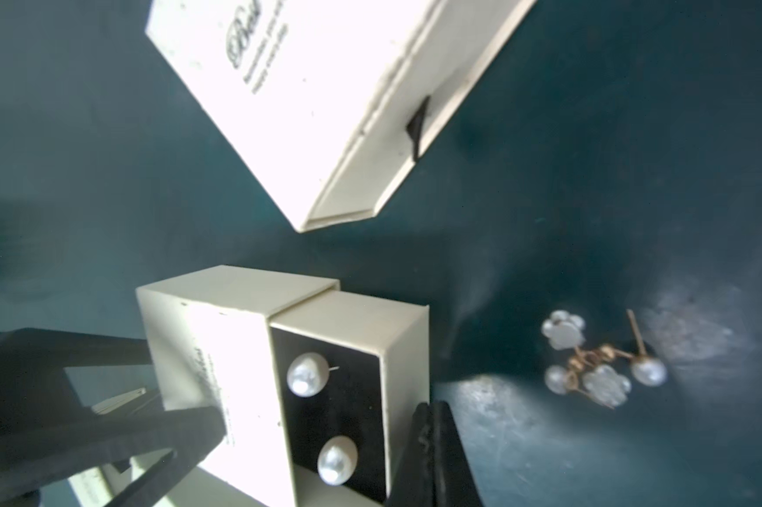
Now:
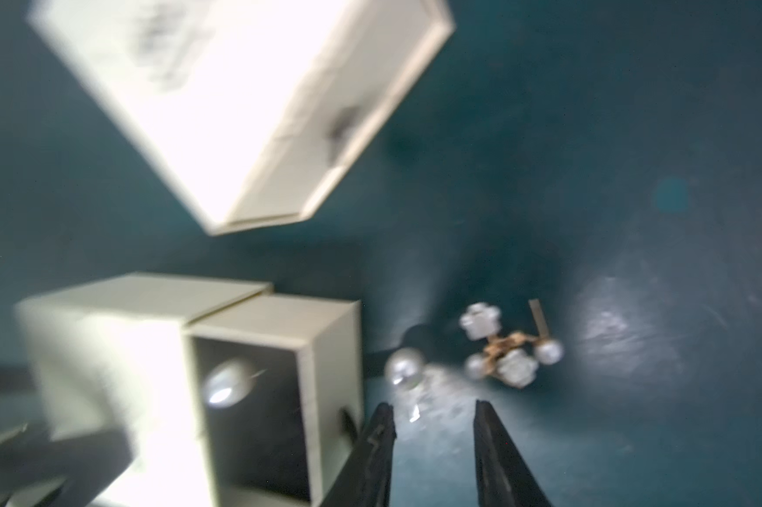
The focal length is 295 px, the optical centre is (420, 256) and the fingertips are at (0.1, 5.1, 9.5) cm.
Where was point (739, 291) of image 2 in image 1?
out of view
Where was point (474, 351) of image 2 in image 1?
[556, 362]
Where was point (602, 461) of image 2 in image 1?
[708, 501]
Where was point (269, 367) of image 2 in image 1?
[343, 364]
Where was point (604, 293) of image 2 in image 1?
[725, 307]
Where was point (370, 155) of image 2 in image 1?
[441, 145]
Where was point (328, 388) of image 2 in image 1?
[401, 396]
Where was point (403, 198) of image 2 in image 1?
[478, 192]
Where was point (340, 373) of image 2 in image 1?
[411, 374]
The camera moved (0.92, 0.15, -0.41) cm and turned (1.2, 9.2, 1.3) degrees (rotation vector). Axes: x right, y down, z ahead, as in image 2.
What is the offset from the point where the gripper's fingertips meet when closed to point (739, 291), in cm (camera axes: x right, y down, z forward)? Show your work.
Match in image 1: out of view, so can't triangulate
Depth ≈ 8.4 cm
Right of the camera = (x - centre x) × depth / focal length = (739 - 420) × 8.4 / 295 = 9.1 cm
Down from the camera = (y - centre y) × depth / focal length = (291 - 256) × 8.4 / 295 = 1.0 cm
Offset = (right, down, depth) - fingertips = (9.1, 1.0, 8.4) - (0.1, 5.1, 9.5) = (9.0, -4.1, -1.1) cm
If I closed now, would that point be between the fingertips? no
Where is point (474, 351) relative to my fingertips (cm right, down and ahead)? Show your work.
Match in image 1: (556, 362)
Lens distortion: small
Corrected for the turn = (556, 362) rotated by (-1.2, -9.2, -1.3) degrees = (505, 360)
Disparity in x = 505 - 474 = 31 px
Pixels from centre = 505 - 420 = 85 px
Depth = (focal length × move right - pixels from centre × move ahead) / disparity = (295 × 0.92 - 85 × (-0.41)) / 31 = (271.4 - (-34.85)) / 31 = 306.25 / 31 = 9.9 cm
Right of the camera ≈ 1.8 cm
Down from the camera ≈ 3.0 cm
Offset = (right, down, depth) - fingertips = (1.8, 3.0, 9.9) - (0.1, 5.1, 9.5) = (1.7, -2.1, 0.4) cm
If I closed now, would that point be between the fingertips? maybe
